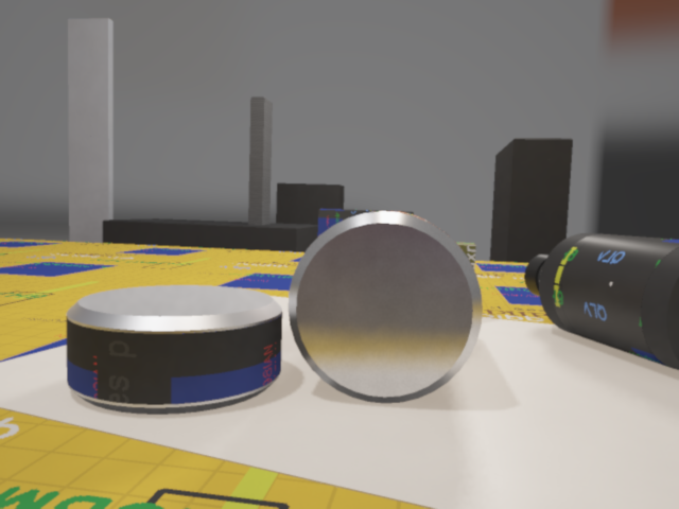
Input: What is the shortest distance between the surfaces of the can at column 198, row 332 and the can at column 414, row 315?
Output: 0.2 in.
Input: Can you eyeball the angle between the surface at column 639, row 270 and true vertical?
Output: 32 degrees.
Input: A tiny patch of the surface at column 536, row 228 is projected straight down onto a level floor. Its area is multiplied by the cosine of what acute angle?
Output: 90 degrees.
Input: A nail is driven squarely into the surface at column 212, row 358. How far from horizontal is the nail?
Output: 0 degrees.
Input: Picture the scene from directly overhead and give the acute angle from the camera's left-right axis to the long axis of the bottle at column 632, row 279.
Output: 76 degrees.
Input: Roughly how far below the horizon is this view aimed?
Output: 5 degrees.
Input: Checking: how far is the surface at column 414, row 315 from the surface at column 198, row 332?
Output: 3.1 in.
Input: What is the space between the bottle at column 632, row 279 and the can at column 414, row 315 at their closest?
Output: 2.5 in.
